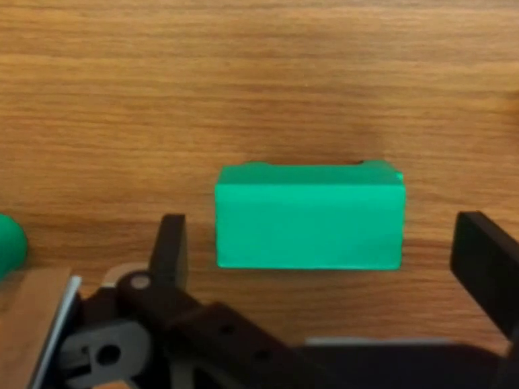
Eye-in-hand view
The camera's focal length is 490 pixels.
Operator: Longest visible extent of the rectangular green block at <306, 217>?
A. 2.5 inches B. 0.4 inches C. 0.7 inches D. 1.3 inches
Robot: A.
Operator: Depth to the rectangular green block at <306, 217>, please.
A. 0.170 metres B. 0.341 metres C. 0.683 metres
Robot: A.
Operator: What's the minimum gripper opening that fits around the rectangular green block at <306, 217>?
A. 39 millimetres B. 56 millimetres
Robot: A.
